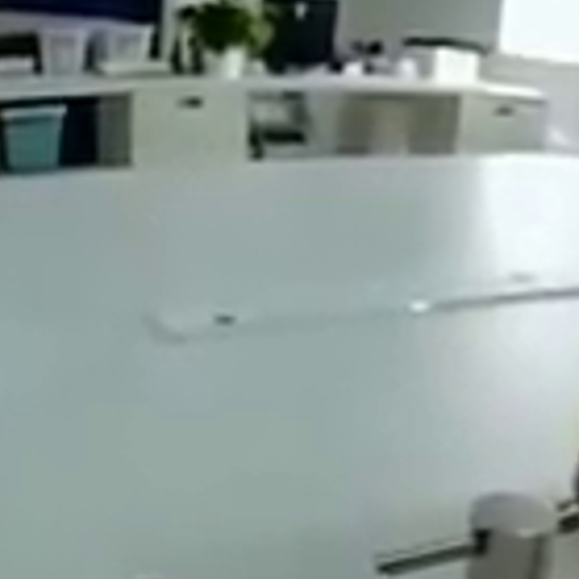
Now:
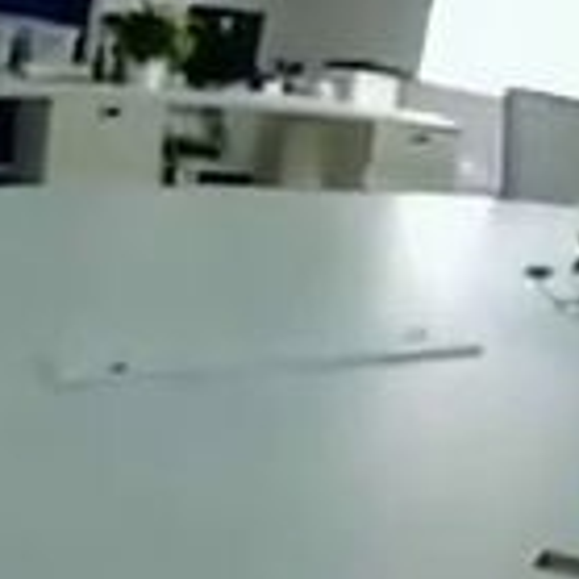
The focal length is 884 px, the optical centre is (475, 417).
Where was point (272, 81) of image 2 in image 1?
[352, 62]
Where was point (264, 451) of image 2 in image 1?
[378, 387]
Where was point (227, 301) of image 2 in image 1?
[328, 257]
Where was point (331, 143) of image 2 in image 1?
[417, 119]
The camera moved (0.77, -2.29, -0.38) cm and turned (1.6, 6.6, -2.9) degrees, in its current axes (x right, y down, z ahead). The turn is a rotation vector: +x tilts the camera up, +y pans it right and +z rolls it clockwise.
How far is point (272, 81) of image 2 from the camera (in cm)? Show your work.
Same point in image 1: (352, 62)
Lens distortion: too large to triangulate
Depth ≈ 392.3 cm
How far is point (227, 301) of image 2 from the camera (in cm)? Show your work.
Same point in image 1: (328, 257)
Lens distortion: too large to triangulate
Depth ≈ 63.0 cm
